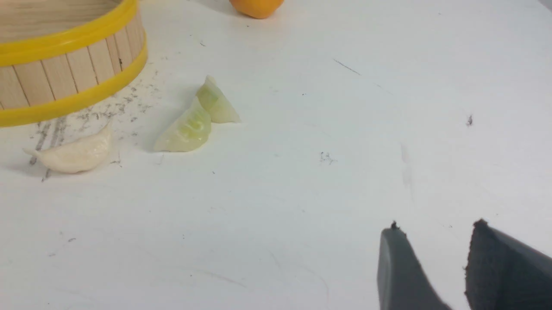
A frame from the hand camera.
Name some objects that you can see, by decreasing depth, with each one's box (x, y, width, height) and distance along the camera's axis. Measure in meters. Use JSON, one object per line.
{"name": "white dumpling", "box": [196, 75, 45, 48], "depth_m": 0.330}
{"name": "bamboo steamer basket", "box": [0, 0, 147, 127], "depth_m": 0.306}
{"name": "white dumpling", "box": [23, 121, 90, 53], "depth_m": 0.279}

